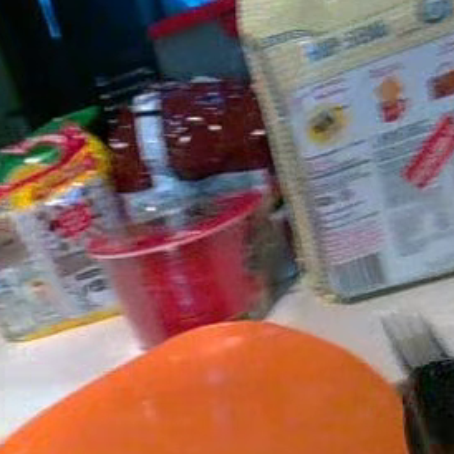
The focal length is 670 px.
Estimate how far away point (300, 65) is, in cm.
38.4
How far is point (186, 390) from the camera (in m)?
0.396
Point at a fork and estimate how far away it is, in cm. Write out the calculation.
Position in the image: (415, 340)
Opposite edges: (391, 349), (432, 328)
Span in the image = √((432 − 391)² + (349 − 328)²) = 46 px
True span ≈ 2.6 cm
Depth = focal length × true span ÷ span in the image = 670 × 2.6 ÷ 46 = 37.9 cm
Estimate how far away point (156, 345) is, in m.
0.475
